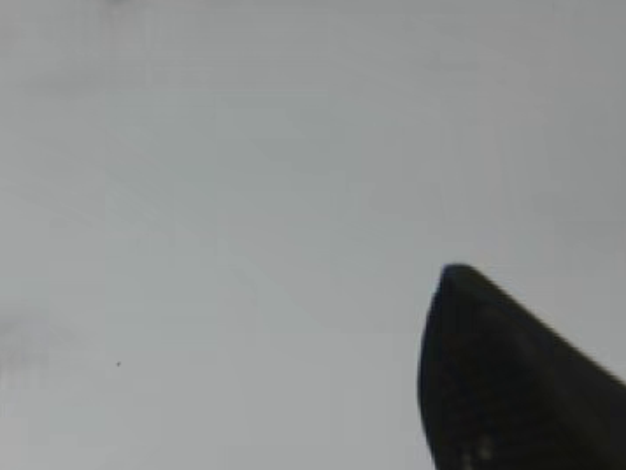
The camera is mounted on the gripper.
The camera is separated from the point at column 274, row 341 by 16 inches.
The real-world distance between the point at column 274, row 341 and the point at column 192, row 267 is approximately 2 inches.
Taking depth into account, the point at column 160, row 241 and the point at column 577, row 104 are 10 inches apart.
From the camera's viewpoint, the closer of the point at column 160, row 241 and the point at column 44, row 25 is the point at column 160, row 241.
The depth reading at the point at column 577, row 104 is 20 inches.
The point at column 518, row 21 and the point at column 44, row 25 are 11 inches apart.
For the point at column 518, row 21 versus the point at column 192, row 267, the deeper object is the point at column 518, row 21.
